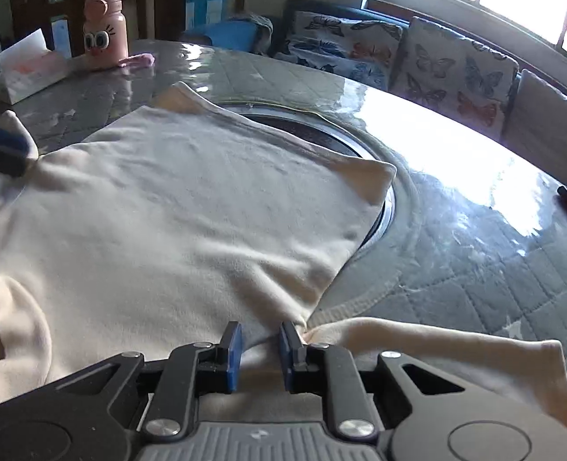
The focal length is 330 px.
> Depth-wise, how much farther is the surface at 450,54 than the surface at 214,353? Round it.
1.21 m
> Looking at this photo, what's the depth of the surface at 523,107? Round it.
1.25 m
> How much greater is the camera distance to the surface at 233,240 than to the surface at 225,352? Round it.
0.13 m
> How distant is the surface at 523,107 from the surface at 505,298? Round it.
1.62 m
